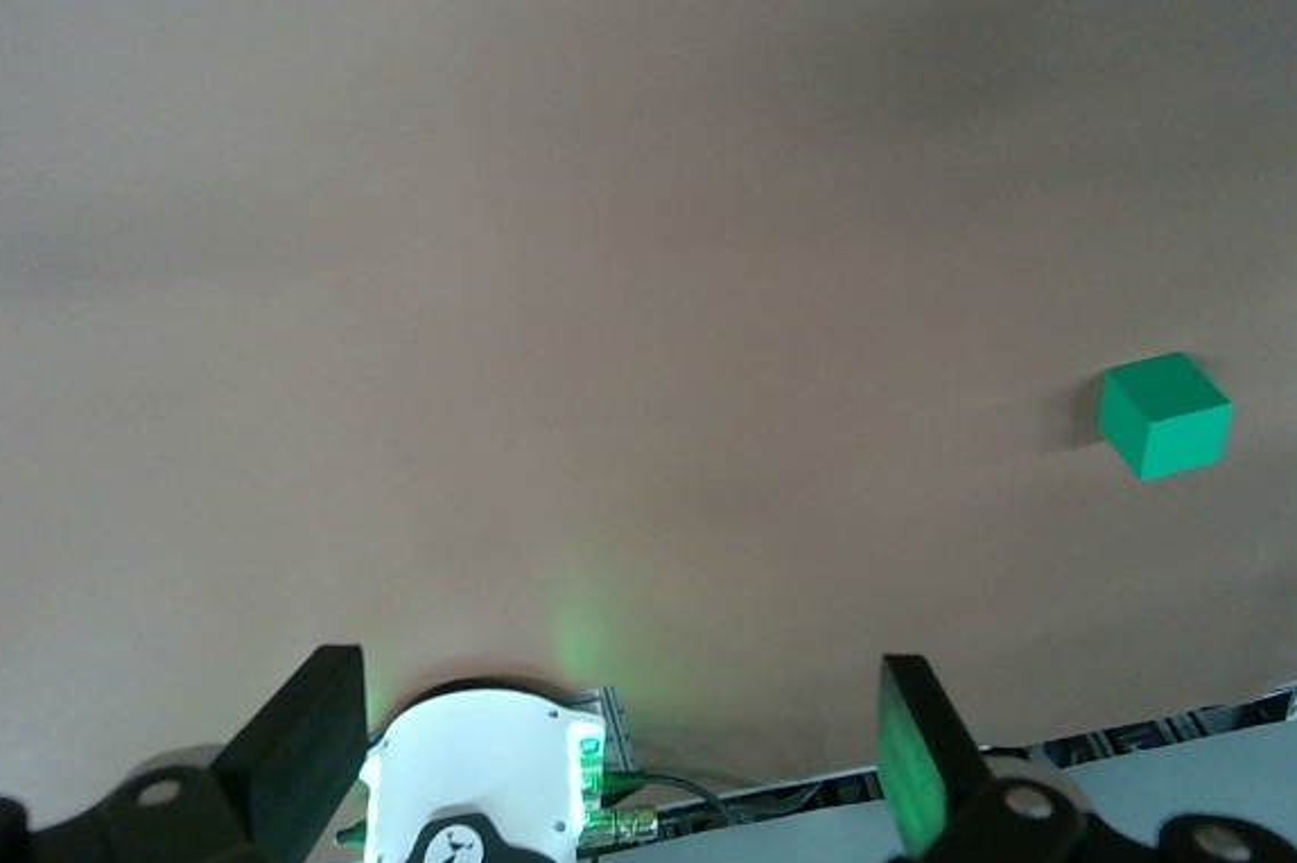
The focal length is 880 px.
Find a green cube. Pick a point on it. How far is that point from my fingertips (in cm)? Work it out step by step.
Where the fingertips would meet: pixel (623, 702), depth ≈ 16.4 cm
Green cube: pixel (1164, 416), depth ≈ 49.8 cm
Ahead = object depth - fingertip depth = 49.8 - 16.4 = 33.4 cm
Right of the fingertips ≈ 28.9 cm
Down from the fingertips ≈ -3.6 cm
Total distance = sqrt(ahead^2 + right^2 + down^2) = sqrt(33.4^2 + 28.9^2 + (-3.6)^2) = 44.3 cm
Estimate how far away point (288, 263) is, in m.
0.411
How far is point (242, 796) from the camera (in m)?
0.112
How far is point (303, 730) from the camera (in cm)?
12.6
